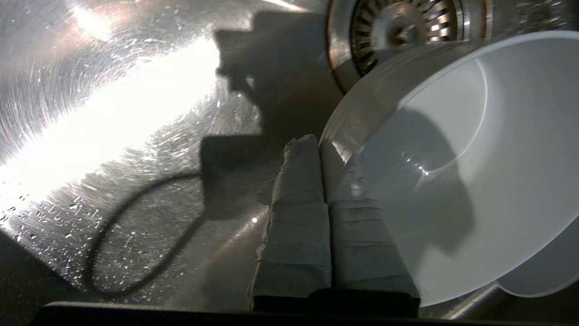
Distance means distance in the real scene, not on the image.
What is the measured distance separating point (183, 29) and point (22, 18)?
0.07 m

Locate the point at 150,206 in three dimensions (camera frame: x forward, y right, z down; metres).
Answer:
(0.187, -0.087, 0.028)

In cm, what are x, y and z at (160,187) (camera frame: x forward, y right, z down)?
(18.3, -8.0, 1.5)

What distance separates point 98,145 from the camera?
0.17 m

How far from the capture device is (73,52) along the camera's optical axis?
5.93 inches

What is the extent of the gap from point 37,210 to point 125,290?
0.08m

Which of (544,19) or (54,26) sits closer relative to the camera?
(54,26)

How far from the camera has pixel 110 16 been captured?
0.492 ft

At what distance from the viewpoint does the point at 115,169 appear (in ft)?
0.57

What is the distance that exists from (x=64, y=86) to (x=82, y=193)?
60mm

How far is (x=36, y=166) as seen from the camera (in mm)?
164

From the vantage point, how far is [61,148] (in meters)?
0.16

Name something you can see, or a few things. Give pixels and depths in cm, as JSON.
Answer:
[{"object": "sink floor", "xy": [112, 135], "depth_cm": 16.6}, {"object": "strainer", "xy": [404, 30], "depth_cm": 19.4}]

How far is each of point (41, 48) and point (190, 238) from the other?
134mm

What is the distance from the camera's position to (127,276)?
0.675 feet

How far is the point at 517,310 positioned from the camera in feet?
0.81
